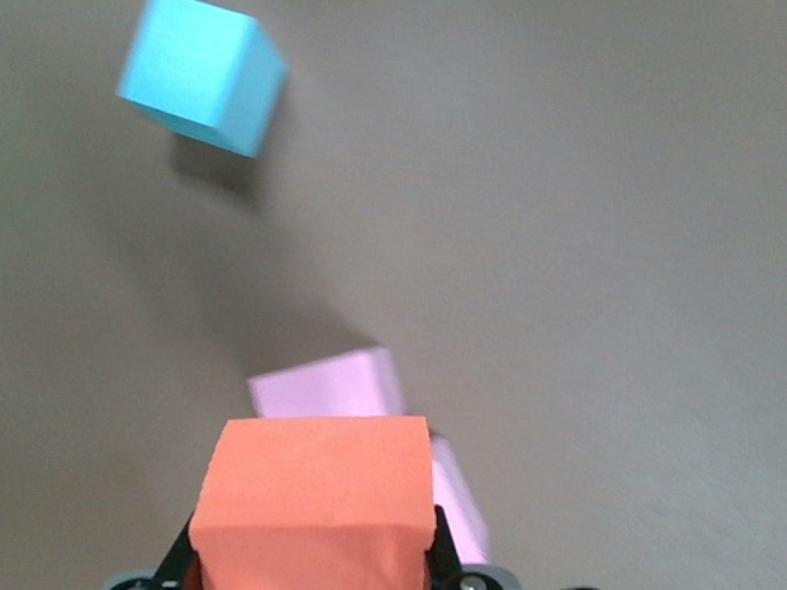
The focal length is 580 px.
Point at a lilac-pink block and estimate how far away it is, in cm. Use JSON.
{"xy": [355, 383], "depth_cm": 28.4}
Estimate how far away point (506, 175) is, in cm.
33.2
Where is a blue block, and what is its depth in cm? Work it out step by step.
Pixel: (205, 69)
Edge pixels: (132, 47), (277, 96)
Apparent size = sqrt((277 - 132)^2 + (96 - 47)^2) = 153 px
Actual size: about 8.6 cm
Depth = focal length * actual size / apparent size = 580 * 8.6 / 153 = 32.6 cm
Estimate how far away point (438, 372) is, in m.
0.338
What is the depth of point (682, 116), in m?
0.316
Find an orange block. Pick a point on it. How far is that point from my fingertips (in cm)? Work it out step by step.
Where the fingertips would meet: at (318, 533), depth: about 16.4 cm
Orange block: at (312, 526), depth: about 12.7 cm
Ahead = object depth - fingertip depth = 12.7 - 16.4 = -3.7 cm
Right of the fingertips: about 0.1 cm
Down from the fingertips: about -1.5 cm
Total distance = sqrt(ahead^2 + right^2 + down^2) = sqrt((-3.7)^2 + 0.1^2 + (-1.5)^2) = 4.0 cm
